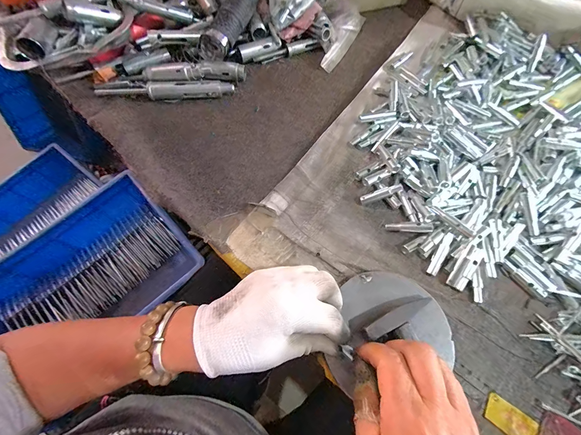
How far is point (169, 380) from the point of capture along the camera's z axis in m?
0.248

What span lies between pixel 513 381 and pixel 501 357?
22 mm

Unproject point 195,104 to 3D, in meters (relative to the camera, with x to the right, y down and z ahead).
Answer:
(-0.141, -0.167, 0.402)

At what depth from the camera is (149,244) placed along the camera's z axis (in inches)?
24.63

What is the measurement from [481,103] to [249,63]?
13.74 inches

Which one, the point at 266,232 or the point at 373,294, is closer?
the point at 373,294

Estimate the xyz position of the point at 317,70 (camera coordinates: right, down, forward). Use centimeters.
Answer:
(4.4, -23.8, 43.9)

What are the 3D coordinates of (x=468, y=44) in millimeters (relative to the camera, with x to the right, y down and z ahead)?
(287, -280, 439)

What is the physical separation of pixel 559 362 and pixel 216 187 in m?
0.414

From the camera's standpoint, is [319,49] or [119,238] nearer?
[319,49]

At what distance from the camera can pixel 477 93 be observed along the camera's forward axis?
38.1 cm

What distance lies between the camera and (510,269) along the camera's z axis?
304 millimetres

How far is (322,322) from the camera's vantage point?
0.223m

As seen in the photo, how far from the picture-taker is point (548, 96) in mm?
401

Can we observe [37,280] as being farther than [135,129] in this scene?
Yes

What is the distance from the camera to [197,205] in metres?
0.338

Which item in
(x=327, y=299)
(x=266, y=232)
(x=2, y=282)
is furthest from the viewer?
(x=2, y=282)

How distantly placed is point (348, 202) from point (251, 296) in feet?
0.570

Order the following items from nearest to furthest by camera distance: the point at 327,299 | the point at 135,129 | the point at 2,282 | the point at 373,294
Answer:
the point at 327,299 → the point at 373,294 → the point at 135,129 → the point at 2,282

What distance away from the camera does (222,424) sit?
34.5cm

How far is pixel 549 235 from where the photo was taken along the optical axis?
314 mm

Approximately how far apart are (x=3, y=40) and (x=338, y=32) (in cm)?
49.5

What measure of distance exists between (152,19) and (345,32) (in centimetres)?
31.2
